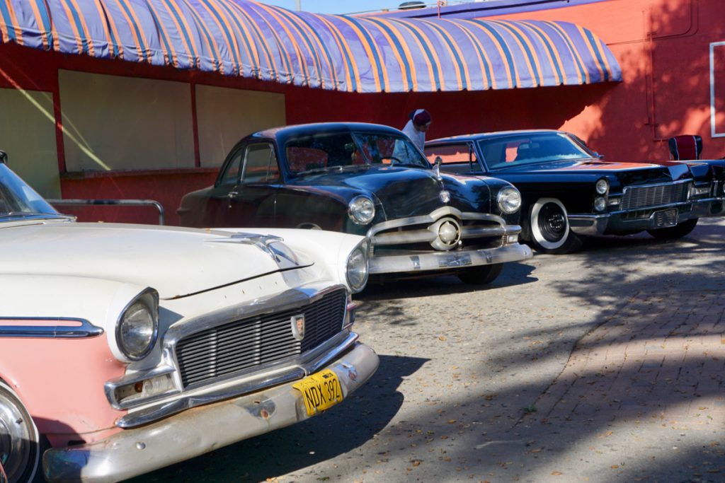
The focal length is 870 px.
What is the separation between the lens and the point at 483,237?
715cm

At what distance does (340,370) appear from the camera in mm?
3615

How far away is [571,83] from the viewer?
1584cm

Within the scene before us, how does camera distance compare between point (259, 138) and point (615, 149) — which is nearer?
point (259, 138)

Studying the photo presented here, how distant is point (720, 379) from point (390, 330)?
2.36 meters

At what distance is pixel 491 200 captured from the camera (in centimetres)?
720

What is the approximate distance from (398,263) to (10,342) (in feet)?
13.1

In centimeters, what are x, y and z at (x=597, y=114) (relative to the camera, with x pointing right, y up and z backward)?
(454, 246, -1670)

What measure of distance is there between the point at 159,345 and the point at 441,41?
1346cm

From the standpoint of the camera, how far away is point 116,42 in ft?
31.9

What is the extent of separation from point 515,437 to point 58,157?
806 cm

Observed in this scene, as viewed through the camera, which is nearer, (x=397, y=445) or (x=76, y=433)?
(x=76, y=433)

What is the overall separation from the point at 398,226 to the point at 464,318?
0.88 m

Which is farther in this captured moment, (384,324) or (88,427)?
(384,324)

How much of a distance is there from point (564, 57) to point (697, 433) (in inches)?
514

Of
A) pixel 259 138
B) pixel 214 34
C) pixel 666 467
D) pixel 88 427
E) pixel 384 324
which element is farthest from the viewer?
pixel 214 34

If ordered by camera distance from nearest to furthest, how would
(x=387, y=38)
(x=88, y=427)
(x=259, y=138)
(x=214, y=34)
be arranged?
(x=88, y=427) < (x=259, y=138) < (x=214, y=34) < (x=387, y=38)

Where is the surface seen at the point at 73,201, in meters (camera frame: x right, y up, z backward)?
(-1.73, 0.24, -5.21)

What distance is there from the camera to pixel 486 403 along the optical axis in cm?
434

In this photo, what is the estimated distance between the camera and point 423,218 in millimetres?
6746

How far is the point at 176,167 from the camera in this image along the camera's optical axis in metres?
12.4

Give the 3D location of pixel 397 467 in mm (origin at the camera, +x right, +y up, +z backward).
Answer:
(144, -928, -3562)

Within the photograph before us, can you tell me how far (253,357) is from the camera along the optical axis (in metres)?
3.29
